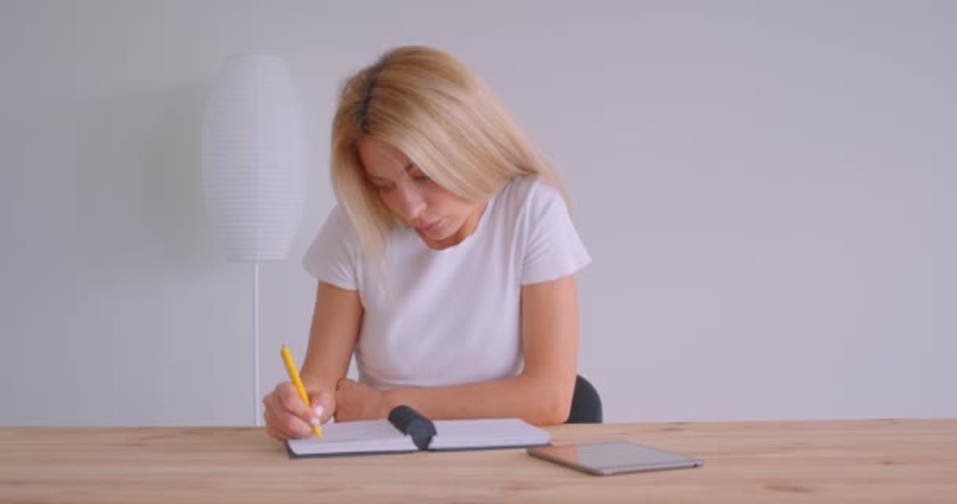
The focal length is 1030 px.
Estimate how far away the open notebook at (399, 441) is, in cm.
135.3
